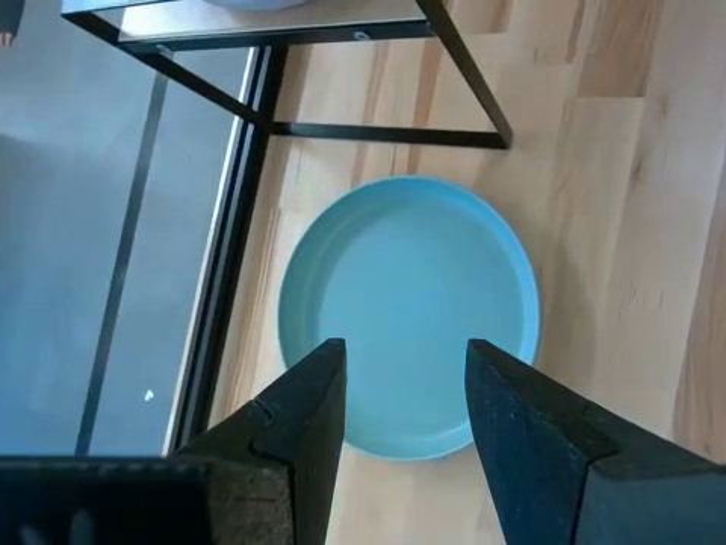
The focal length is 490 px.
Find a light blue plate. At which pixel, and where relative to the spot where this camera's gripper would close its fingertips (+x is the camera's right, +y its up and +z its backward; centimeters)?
[401, 288], offset (1.6, 0.9, -23.3)

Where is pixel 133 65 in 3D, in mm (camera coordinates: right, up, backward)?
(-890, 802, -1903)

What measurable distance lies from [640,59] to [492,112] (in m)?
0.102

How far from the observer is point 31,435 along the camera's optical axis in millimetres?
1955

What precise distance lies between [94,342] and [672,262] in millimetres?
1969

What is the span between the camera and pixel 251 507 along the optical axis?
1.60 inches

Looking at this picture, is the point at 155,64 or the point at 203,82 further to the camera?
the point at 203,82

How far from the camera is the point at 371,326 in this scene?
1.145 ft

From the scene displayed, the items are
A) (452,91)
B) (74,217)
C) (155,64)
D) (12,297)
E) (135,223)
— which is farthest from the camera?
(12,297)

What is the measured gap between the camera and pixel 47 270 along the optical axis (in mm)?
2016

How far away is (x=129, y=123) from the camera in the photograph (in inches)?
73.70

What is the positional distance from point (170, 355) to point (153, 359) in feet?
0.269

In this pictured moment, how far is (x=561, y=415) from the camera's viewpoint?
0.228ft

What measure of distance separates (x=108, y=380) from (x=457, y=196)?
1807mm

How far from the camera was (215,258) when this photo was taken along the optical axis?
15.91 inches

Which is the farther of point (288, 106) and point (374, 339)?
point (288, 106)

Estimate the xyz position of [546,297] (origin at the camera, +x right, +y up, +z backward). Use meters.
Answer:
(0.113, -0.015, -0.299)

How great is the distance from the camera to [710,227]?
0.862ft
